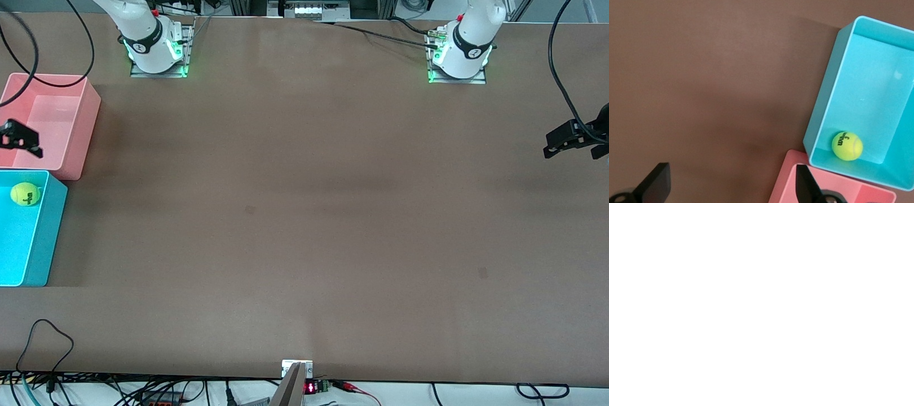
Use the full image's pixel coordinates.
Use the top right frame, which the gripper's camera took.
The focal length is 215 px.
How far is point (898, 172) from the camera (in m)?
0.49
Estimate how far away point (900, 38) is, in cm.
45.0
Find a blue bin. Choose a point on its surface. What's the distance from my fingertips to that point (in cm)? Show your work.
Where the fingertips would meet: pixel (735, 169), depth ~ 16.4 cm
Blue bin: pixel (822, 102), depth ~ 47.9 cm
Forward = object depth - fingertip depth = 47.9 - 16.4 = 31.5 cm
Right of the fingertips ~ 17.6 cm
Down from the fingertips ~ -3.6 cm
Distance = sqrt(forward**2 + right**2 + down**2) = sqrt(31.5**2 + 17.6**2 + (-3.6)**2) = 36.3 cm
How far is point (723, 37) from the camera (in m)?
0.51
